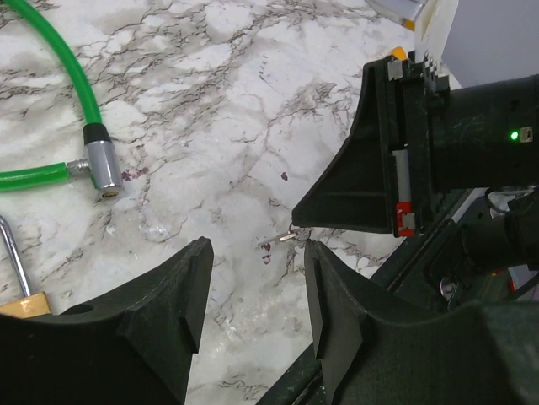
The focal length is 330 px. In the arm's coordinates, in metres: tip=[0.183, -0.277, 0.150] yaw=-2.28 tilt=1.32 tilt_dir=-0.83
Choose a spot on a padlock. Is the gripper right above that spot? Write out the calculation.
Padlock: at (32, 305)
Where the gripper would land: (187, 293)
Offset right in the image ≈ -0.098 m
Offset up in the image ≈ -0.017 m
Image right, in the arm's axes = (cos(yaw), sin(yaw)) = (cos(-2.28), sin(-2.28)) = (-0.651, -0.759)
Image up, in the arm's axes = (-sin(yaw), cos(yaw)) = (0.759, -0.651)
Move = offset right · image right + offset up · image up = -0.098 · (-0.651, -0.759) + (-0.017) · (0.759, -0.651) = (0.051, 0.085) m
Target = tip + move = (0.183, -0.277) + (0.051, 0.085) = (0.234, -0.192) m
Distance to move = √(0.051² + 0.085²) = 0.099 m
Lined up (within 0.02 m)? 0.099 ≥ 0.02, so no
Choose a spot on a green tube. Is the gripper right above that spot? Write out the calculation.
Green tube: at (55, 173)
Where the gripper would land: (187, 293)
Offset right in the image ≈ -0.107 m
Offset up in the image ≈ 0.074 m
Image right, in the arm's axes = (cos(yaw), sin(yaw)) = (cos(-2.28), sin(-2.28)) = (-0.651, -0.759)
Image up, in the arm's axes = (-sin(yaw), cos(yaw)) = (0.759, -0.651)
Move = offset right · image right + offset up · image up = -0.107 · (-0.651, -0.759) + 0.074 · (0.759, -0.651) = (0.126, 0.033) m
Target = tip + move = (0.183, -0.277) + (0.126, 0.033) = (0.309, -0.244) m
Distance to move = √(0.126² + 0.033²) = 0.130 m
Lined up (within 0.02 m)? 0.130 ≥ 0.02, so no
